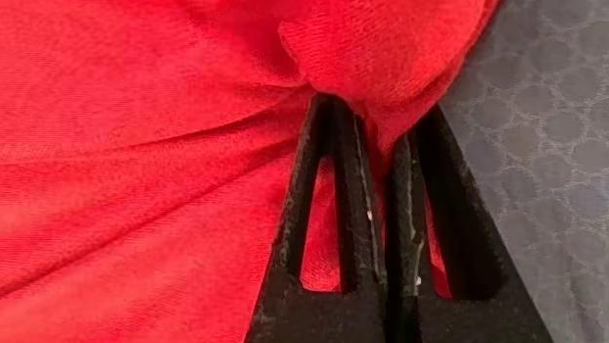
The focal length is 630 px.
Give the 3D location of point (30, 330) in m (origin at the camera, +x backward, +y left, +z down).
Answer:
(-0.148, 0.062, 0.036)

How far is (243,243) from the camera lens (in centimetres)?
13.4

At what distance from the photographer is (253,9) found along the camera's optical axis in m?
0.110

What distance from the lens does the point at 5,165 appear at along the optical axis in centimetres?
13.0

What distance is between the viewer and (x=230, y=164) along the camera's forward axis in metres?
0.131

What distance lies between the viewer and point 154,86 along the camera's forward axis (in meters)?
0.120

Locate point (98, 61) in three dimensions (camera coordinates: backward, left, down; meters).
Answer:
(-0.120, 0.039, -0.021)

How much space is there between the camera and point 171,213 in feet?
0.442

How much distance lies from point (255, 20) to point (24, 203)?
0.064 m

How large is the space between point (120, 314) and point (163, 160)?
1.53 inches

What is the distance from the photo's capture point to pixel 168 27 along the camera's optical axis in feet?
0.383

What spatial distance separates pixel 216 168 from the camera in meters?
0.131

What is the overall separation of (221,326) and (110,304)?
25mm

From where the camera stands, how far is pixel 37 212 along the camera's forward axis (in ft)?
0.444

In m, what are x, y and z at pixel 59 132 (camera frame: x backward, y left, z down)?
(-0.124, 0.048, -0.008)

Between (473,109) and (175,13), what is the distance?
0.063 meters
